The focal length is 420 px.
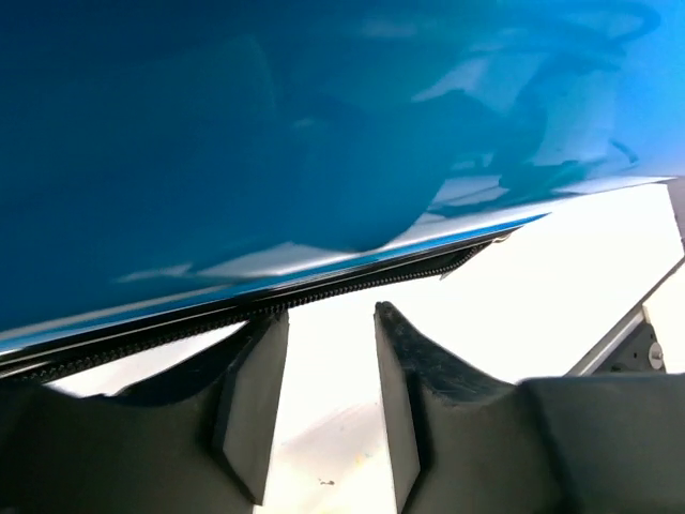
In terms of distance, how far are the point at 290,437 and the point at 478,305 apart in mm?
179

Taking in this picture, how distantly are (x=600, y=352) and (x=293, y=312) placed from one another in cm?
33.6

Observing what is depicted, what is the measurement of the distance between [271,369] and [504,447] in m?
0.09

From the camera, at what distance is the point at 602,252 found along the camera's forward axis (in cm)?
42.9

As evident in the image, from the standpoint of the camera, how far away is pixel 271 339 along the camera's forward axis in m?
0.12

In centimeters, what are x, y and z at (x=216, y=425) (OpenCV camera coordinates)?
(-2.3, 2.9, 7.5)

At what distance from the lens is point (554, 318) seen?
1.263ft

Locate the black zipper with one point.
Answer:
[354,285]

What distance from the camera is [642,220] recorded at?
474 millimetres

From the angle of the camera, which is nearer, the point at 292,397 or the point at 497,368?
the point at 292,397

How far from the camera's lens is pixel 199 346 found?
0.747ft

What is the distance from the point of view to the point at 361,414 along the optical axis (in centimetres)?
27.7

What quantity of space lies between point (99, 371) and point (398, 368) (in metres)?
0.18

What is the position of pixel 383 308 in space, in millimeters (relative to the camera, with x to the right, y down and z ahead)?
(12, 15, 137)

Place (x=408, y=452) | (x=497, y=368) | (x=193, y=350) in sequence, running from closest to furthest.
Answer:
(x=408, y=452) < (x=193, y=350) < (x=497, y=368)

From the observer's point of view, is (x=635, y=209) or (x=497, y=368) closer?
(x=497, y=368)

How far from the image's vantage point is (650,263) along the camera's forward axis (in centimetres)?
47.8

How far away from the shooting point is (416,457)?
67mm
